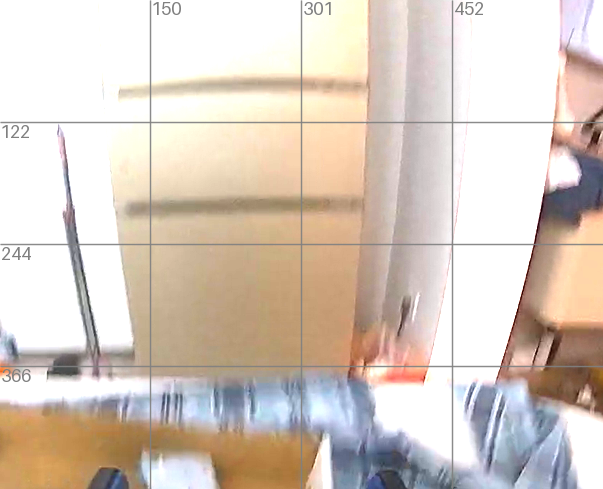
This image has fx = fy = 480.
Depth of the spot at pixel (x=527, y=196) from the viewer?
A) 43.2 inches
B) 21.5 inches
A
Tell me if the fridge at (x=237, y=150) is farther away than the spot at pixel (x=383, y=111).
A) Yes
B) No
B
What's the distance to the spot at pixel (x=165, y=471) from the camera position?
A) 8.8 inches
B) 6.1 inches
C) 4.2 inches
A
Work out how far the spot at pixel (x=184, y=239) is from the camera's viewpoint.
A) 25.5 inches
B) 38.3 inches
B
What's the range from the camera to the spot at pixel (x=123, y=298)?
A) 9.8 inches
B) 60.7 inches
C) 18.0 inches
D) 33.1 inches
B
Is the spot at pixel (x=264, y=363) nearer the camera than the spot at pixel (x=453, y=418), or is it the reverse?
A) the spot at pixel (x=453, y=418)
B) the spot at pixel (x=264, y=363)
A
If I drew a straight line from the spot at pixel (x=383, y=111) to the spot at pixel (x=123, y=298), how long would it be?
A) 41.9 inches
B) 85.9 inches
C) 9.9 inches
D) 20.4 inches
A
